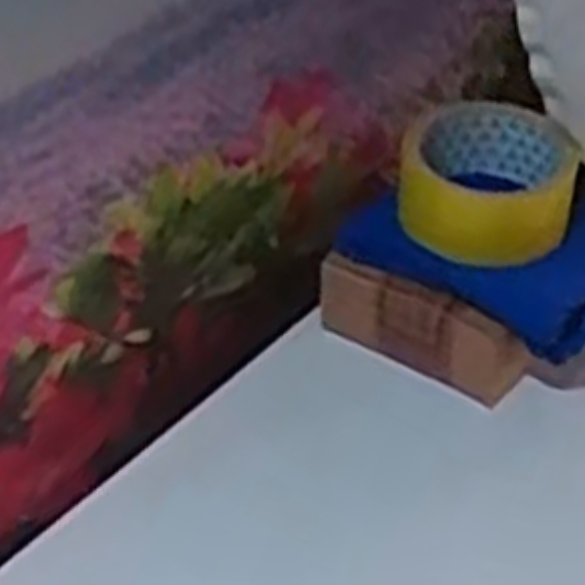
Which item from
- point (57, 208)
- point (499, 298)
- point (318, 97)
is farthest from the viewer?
point (318, 97)

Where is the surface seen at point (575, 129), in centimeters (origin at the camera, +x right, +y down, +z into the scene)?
(15.9, -9.2, 80.1)

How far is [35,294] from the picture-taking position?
2.250ft

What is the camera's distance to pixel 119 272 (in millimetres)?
737

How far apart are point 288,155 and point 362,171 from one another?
7.4 centimetres

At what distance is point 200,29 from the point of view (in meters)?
0.745

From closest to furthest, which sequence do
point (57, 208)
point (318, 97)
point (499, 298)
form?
point (57, 208), point (499, 298), point (318, 97)

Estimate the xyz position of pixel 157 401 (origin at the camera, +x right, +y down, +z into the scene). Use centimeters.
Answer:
(-7.5, 6.1, 81.7)

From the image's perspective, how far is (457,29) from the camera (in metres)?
0.967

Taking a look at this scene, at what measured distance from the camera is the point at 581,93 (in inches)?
31.06

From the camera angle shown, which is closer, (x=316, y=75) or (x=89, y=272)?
(x=89, y=272)

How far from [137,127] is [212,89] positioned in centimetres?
5.7

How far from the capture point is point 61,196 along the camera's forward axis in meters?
0.684

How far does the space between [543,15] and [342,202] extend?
18.9 cm

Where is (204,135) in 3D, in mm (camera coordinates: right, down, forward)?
(-45, -81, 766)

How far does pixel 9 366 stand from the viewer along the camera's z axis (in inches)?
27.41

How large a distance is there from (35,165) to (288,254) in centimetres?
22.3

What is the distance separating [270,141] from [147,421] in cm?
17.1

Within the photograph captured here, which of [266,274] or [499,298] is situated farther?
[266,274]

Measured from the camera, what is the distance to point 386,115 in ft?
3.029

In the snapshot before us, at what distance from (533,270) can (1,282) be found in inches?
11.29

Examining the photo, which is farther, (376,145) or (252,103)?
(376,145)

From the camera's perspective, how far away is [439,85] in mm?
945
